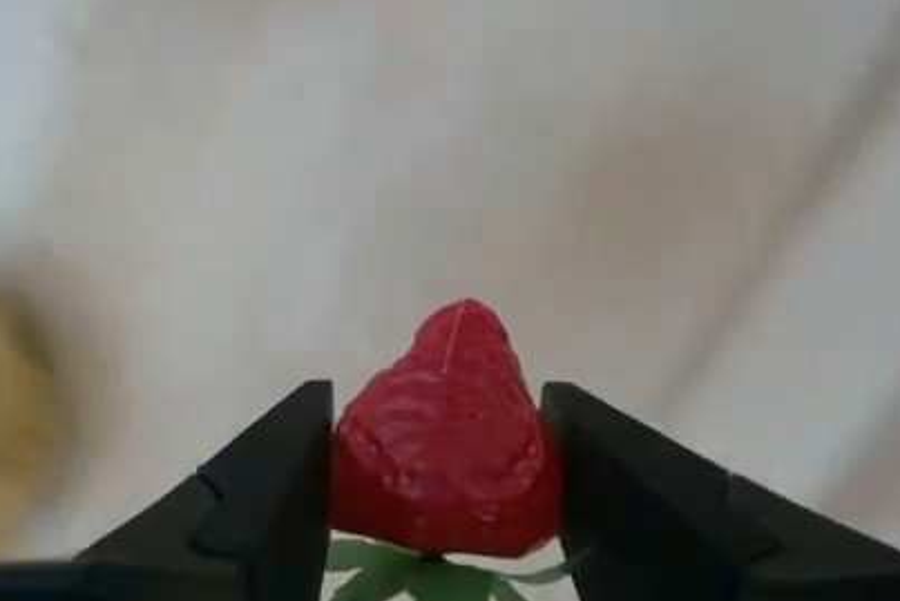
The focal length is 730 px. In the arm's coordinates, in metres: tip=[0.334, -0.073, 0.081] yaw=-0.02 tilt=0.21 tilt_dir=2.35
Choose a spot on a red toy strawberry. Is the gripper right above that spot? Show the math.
Red toy strawberry: at (447, 459)
Going straight down, the gripper lands at: (447, 420)
Gap right in the image: about 0.002 m
Gap up in the image: about 0.004 m
Image right, in the arm's axes = (cos(yaw), sin(yaw)) = (cos(-0.02), sin(-0.02)) = (1.000, -0.020)
Image up, in the arm's axes = (-sin(yaw), cos(yaw)) = (0.020, 1.000)
Move = gap right * image right + gap up * image up = 0.002 * (1.000, -0.020) + 0.004 * (0.020, 1.000) = (0.002, 0.004) m
New position = tip + move = (0.334, -0.073) + (0.002, 0.004) = (0.336, -0.069) m
Length of the move = sqrt(0.002^2 + 0.004^2) = 0.004 m
Lined up (within 0.02 m)? 0.004 < 0.02, so yes
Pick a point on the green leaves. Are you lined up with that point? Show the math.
Green leaves: at (409, 584)
Going straight down, the gripper lands at: (447, 420)
Gap right in the image: about -0.004 m
Gap up in the image: about -0.015 m
Image right, in the arm's axes = (cos(yaw), sin(yaw)) = (cos(-0.02), sin(-0.02)) = (1.000, -0.020)
Image up, in the arm's axes = (-sin(yaw), cos(yaw)) = (0.020, 1.000)
Move = gap right * image right + gap up * image up = -0.004 * (1.000, -0.020) + (-0.015) * (0.020, 1.000) = (-0.004, -0.015) m
New position = tip + move = (0.334, -0.073) + (-0.004, -0.015) = (0.330, -0.088) m
Length of the move = sqrt((-0.004)^2 + (-0.015)^2) = 0.016 m
Lined up (within 0.02 m)? 0.016 < 0.02, so yes
